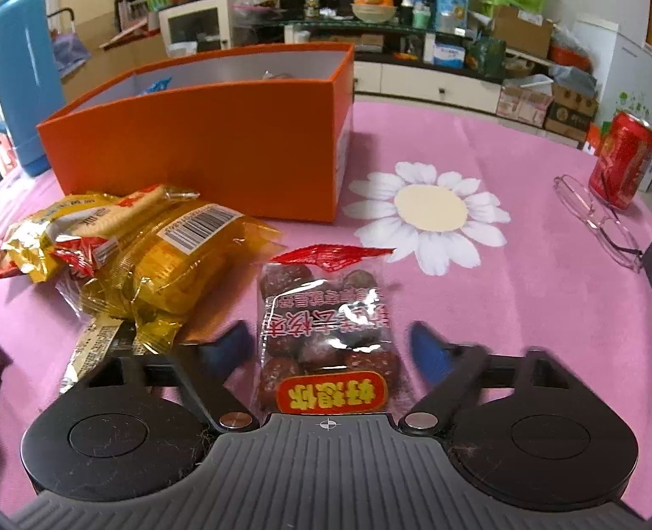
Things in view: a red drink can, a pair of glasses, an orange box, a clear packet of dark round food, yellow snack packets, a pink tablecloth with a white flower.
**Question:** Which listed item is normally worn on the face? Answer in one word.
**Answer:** Glasses

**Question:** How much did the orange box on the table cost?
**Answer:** The photo doesn't show the price of the orange box, so I can't tell.

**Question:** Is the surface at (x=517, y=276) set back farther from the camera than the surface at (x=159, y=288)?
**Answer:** Yes.

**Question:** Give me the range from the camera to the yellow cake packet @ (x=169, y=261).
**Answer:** 144 millimetres.

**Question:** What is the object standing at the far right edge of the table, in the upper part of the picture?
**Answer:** It is a red drink can.

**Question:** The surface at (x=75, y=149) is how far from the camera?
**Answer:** 193 millimetres.

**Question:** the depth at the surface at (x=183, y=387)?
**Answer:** 72 millimetres.

